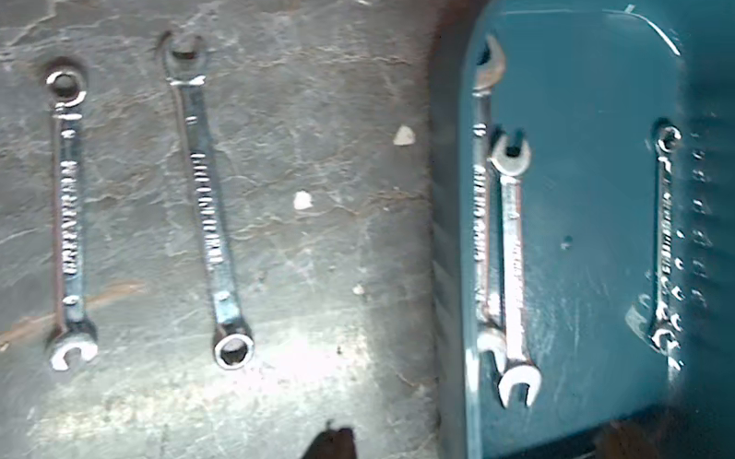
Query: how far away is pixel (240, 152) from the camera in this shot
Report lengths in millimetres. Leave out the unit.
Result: 253
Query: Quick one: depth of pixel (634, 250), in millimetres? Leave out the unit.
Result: 311
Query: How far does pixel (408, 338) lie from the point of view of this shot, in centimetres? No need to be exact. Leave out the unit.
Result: 29
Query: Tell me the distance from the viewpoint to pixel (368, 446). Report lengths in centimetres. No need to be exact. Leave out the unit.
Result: 30
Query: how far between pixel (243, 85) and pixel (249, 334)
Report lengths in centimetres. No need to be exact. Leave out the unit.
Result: 9
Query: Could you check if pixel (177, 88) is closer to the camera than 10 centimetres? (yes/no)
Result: no
